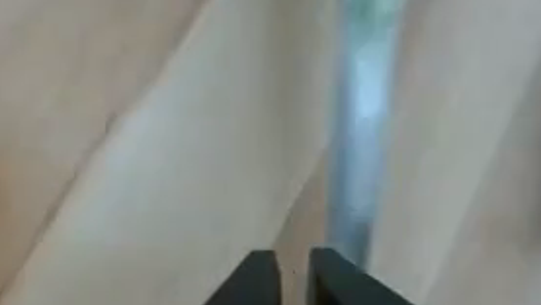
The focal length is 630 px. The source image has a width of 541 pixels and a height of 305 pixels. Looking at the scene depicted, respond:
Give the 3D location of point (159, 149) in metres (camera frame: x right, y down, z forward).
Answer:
(-0.025, -0.001, 0.139)

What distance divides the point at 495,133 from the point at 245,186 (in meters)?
0.078

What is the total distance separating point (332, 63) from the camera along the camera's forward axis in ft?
0.522

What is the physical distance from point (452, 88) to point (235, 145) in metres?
0.066

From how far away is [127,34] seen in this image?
5.41 inches

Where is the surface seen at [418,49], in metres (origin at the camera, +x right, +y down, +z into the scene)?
(0.039, -0.027, 0.171)

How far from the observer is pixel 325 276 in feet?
0.306

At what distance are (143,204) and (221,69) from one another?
0.036m

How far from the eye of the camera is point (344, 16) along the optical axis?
15.7 centimetres

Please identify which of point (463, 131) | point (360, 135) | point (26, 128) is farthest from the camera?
point (463, 131)

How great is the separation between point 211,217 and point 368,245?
41mm

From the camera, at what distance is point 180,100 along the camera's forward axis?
0.142m

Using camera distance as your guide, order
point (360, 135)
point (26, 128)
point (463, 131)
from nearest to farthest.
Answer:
point (26, 128)
point (360, 135)
point (463, 131)

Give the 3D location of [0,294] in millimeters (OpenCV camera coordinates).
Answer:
(-54, 28, 123)

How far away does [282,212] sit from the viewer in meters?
0.151

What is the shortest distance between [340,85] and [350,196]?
0.027 metres

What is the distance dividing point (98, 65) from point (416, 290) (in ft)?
0.322

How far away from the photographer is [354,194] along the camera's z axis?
15.4 centimetres

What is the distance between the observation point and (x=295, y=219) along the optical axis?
0.500ft

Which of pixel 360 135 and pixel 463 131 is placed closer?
pixel 360 135

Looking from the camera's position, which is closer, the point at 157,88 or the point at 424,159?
the point at 157,88

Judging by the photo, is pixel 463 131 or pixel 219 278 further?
pixel 463 131

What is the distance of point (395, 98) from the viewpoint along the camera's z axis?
0.167 metres
